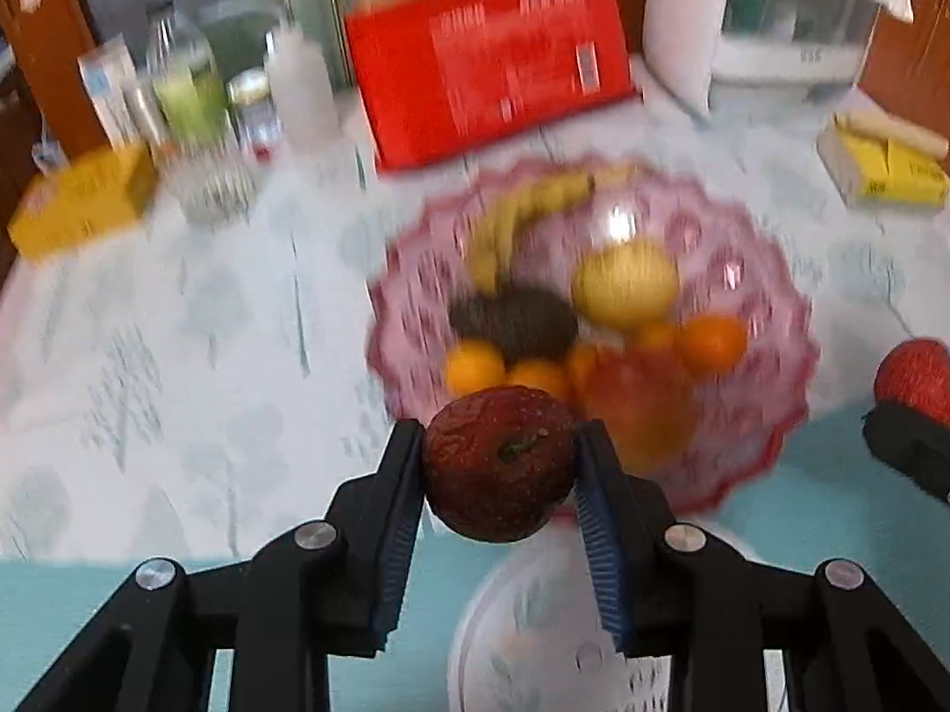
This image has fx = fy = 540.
**How wide is the pale yellow round fruit located at x=624, y=285 where the fingers would close on it?**
~0.071 metres

**Which is nearer to the camera, would you say: the dark red wrinkled round fruit located at x=499, y=465 or the yellow banana?**
the dark red wrinkled round fruit

**Figure out whether the counter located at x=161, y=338 or the pale yellow round fruit located at x=624, y=285 is nearer the camera.**
the pale yellow round fruit

**Distance of the pale yellow round fruit located at x=624, y=285 relative to the counter?**
~0.362 metres

